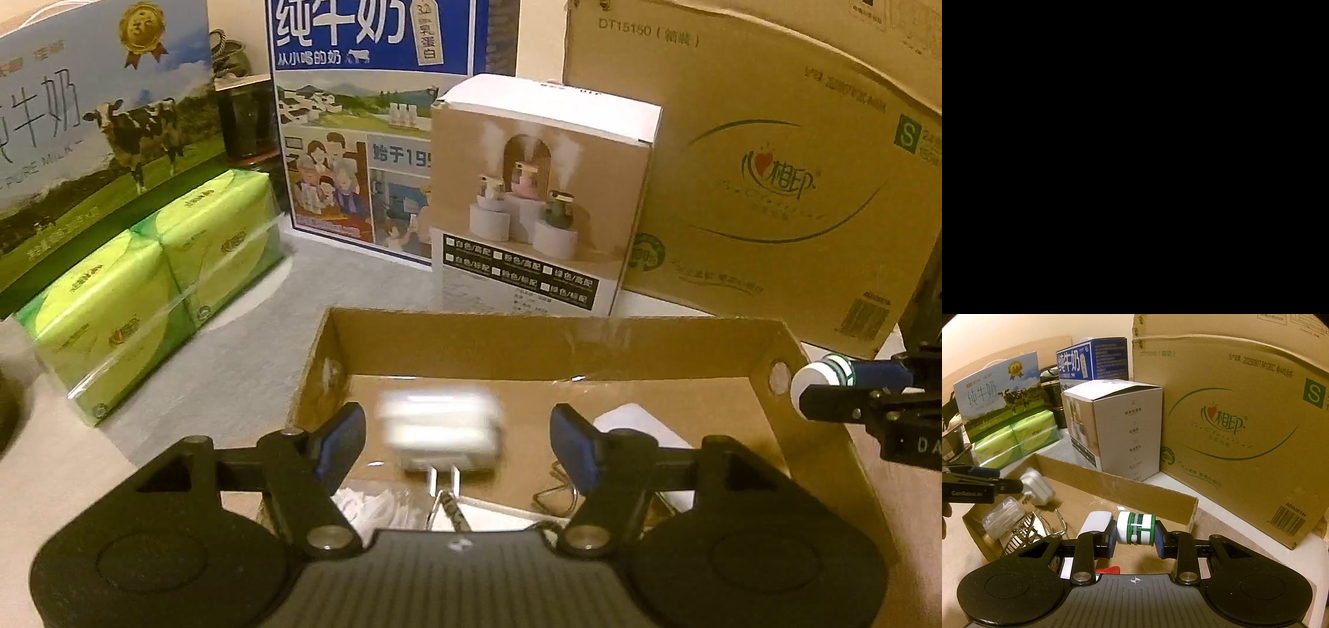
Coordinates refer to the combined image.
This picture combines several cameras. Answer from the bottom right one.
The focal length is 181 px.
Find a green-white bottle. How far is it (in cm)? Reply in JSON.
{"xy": [1136, 527], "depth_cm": 12.6}
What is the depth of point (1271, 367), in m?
0.135
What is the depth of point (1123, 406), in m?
0.249
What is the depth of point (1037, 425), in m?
0.451
